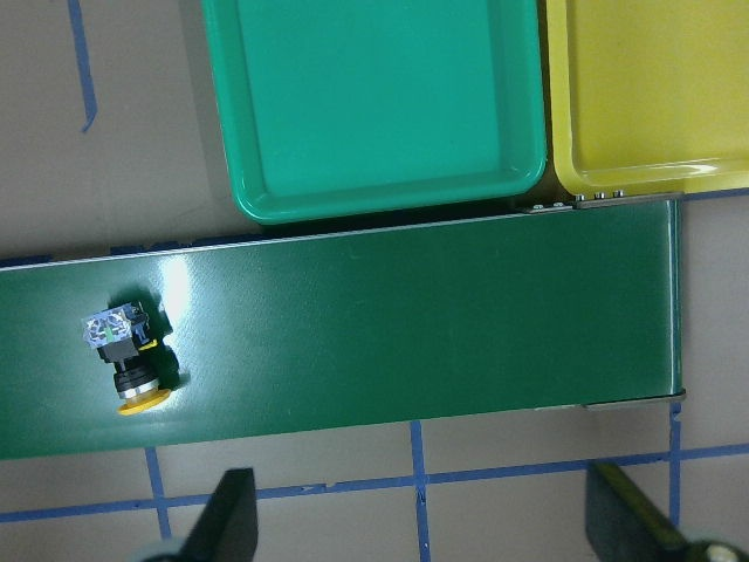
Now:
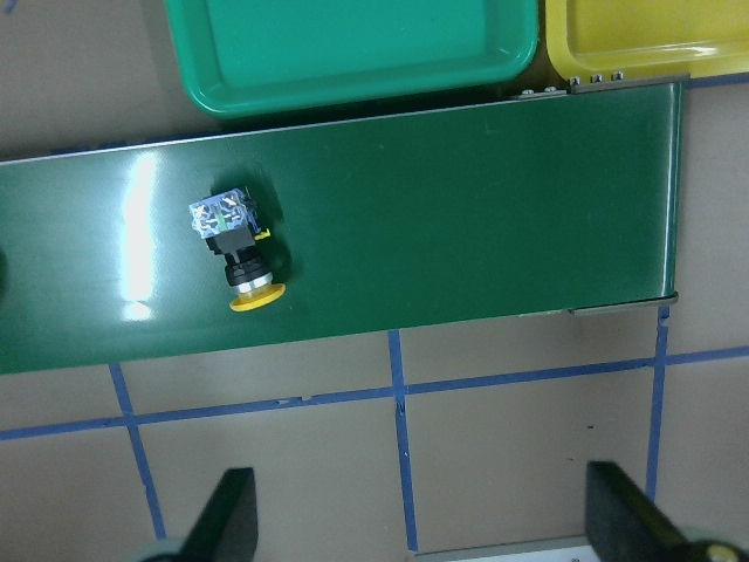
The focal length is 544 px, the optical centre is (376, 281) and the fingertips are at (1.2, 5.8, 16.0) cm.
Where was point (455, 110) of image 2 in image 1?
[468, 222]
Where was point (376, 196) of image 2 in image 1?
[393, 298]
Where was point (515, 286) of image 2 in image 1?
[528, 382]
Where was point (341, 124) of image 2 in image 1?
[363, 234]
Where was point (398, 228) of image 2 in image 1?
[414, 328]
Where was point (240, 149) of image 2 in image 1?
[267, 255]
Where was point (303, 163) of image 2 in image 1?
[326, 268]
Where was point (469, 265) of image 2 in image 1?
[483, 362]
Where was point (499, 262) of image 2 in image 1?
[511, 360]
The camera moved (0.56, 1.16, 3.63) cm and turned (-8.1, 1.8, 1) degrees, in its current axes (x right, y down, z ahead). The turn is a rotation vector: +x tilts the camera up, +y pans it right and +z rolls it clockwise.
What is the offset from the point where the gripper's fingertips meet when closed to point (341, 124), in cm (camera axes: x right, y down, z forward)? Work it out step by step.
In image 1: (363, 234)
Lens distortion: small
Without the rotation = (363, 234) rotated by (8.1, -1.8, -1) degrees = (344, 155)
Parallax in y = 155 - 124 = 31 px
Pixels from centre = 155 - 281 = -126 px
Depth = (focal length · move down - pixels from centre · move ahead) / parallax = (544 · 1.16 - (-126) · 3.63) / 31 = (631.04 - (-457.38)) / 31 = 1088.42 / 31 = 35.1 cm
Right of the camera = (x - centre x) · depth / focal length = (341 - 376) · 35.1 / 544 = -2.3 cm
Down from the camera = (y - centre y) · depth / focal length = (124 - 281) · 35.1 / 544 = -10.1 cm
Offset = (right, down, depth) - fingertips = (-2.3, -10.1, 35.1) - (1.2, 5.8, 16.0) = (-3.5, -15.9, 19.1) cm
Between the fingers? no
